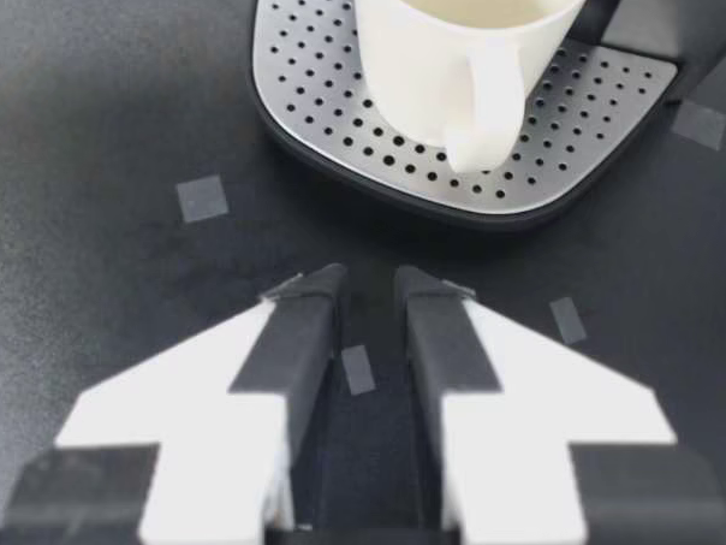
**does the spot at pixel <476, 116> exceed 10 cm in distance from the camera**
Yes.

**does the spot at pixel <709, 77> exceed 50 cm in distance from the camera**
No.

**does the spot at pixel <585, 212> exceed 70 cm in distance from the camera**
No.

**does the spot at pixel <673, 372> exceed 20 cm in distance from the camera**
Yes.

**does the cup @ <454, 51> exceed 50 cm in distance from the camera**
No.

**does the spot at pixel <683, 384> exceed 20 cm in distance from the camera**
Yes.

